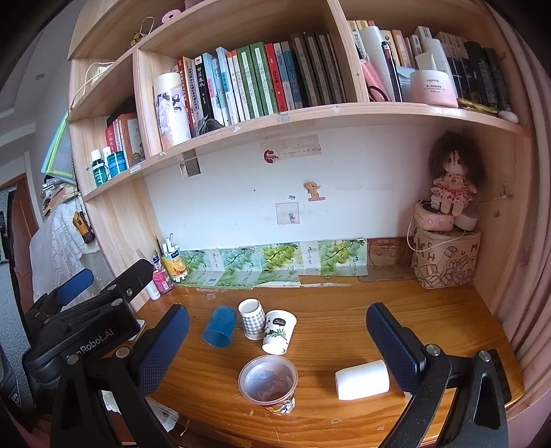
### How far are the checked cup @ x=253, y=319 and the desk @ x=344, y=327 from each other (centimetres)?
21.5 centimetres.

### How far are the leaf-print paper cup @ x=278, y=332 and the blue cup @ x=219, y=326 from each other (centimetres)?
14.6 centimetres.

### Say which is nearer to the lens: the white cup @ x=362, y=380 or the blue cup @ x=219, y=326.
The white cup.

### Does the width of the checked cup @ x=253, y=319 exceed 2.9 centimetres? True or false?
True.

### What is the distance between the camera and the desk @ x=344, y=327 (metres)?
0.459 metres.

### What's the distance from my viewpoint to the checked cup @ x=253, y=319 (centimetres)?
45.7 centimetres.

